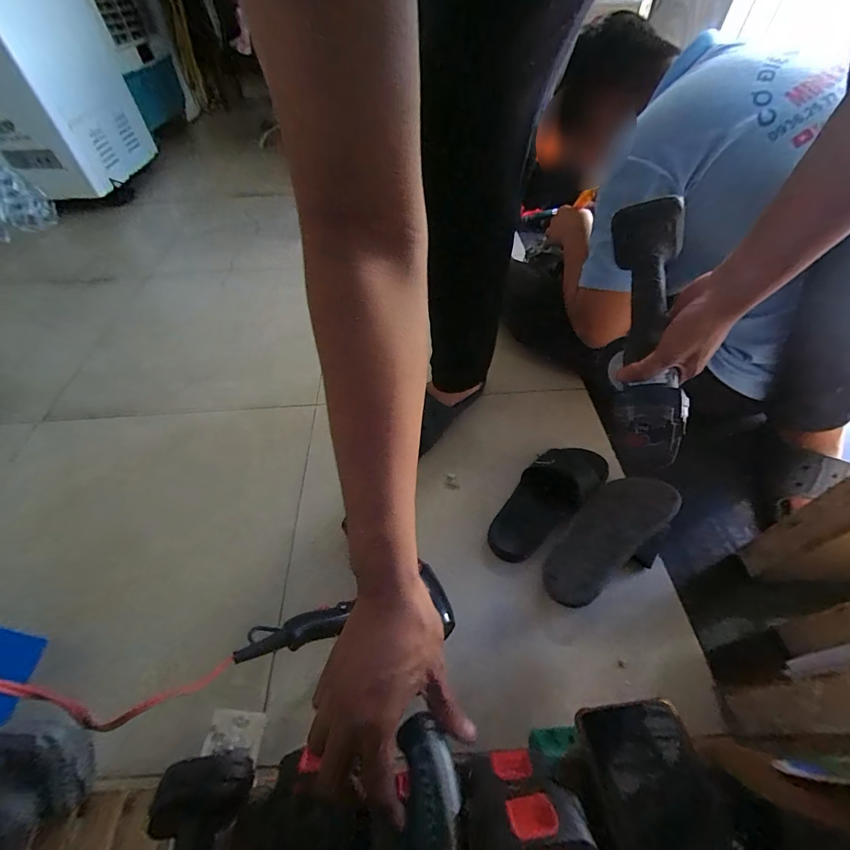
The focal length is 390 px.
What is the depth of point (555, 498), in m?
0.646
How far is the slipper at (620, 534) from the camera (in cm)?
62.1
